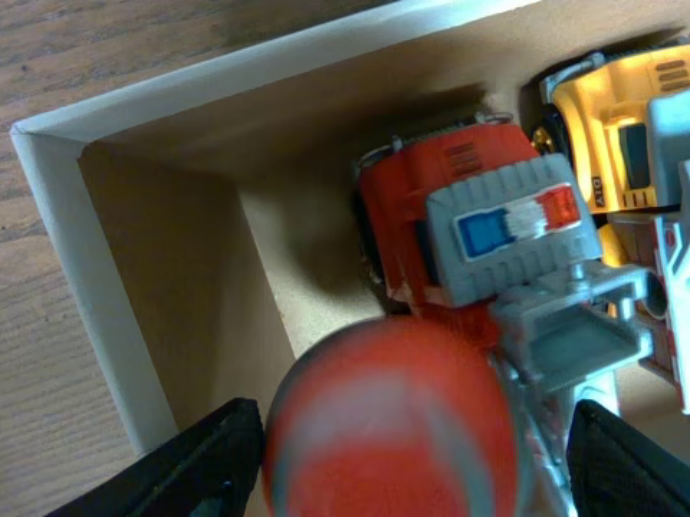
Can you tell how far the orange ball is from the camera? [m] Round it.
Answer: 0.08
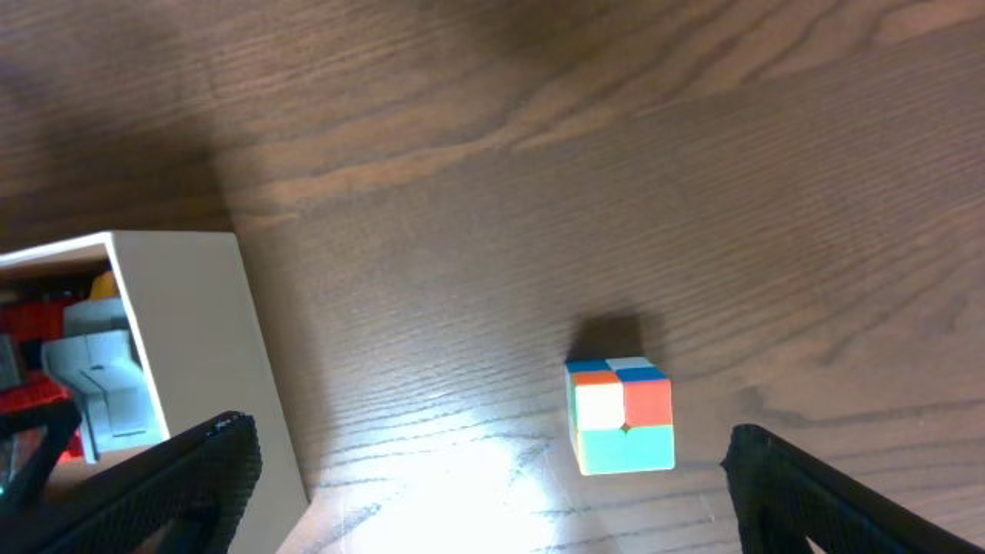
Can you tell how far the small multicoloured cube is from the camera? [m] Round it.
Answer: 0.26
